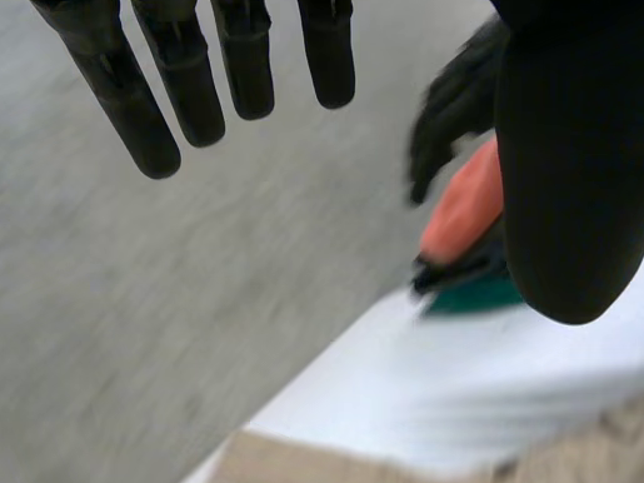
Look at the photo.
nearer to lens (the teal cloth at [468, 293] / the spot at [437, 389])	spot at [437, 389]
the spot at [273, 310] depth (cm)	82.9
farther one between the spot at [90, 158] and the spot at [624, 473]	spot at [90, 158]
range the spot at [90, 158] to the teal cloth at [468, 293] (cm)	56.1
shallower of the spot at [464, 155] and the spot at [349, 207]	spot at [349, 207]
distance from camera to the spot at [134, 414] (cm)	64.9
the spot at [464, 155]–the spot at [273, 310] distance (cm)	79.0
